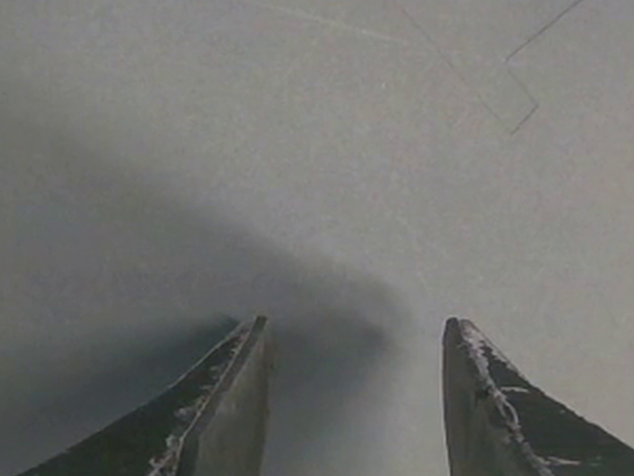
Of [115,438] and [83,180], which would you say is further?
[83,180]

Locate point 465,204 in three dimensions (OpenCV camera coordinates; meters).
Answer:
(0.030, -0.007, 0.167)

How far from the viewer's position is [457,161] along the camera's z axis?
0.544 ft

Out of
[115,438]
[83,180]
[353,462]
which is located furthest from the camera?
[353,462]

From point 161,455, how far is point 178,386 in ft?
0.09

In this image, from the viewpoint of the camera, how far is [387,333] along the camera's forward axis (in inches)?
6.46

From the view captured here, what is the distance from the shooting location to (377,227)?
6.35 inches

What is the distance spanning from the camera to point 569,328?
7.03 inches

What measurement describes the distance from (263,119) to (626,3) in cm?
8.6

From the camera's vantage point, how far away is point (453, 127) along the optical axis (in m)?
0.17

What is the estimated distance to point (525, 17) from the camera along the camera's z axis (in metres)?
0.17

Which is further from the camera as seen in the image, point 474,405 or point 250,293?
point 250,293

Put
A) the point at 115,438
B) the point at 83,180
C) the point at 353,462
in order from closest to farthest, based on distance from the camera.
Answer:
the point at 115,438 < the point at 83,180 < the point at 353,462

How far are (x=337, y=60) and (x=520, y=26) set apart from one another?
1.63 inches

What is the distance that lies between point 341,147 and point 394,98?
0.047 ft

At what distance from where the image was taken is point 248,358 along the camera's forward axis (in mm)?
129

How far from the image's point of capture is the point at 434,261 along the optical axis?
16.6 centimetres

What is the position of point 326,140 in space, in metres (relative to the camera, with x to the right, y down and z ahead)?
(0.002, -0.018, 0.156)

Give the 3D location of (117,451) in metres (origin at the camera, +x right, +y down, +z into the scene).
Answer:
(-0.022, 0.023, 0.091)

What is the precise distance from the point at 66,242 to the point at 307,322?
4.6 centimetres

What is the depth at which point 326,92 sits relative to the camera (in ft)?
0.51

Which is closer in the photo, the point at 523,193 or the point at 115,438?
the point at 115,438

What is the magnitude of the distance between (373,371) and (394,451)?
18 millimetres
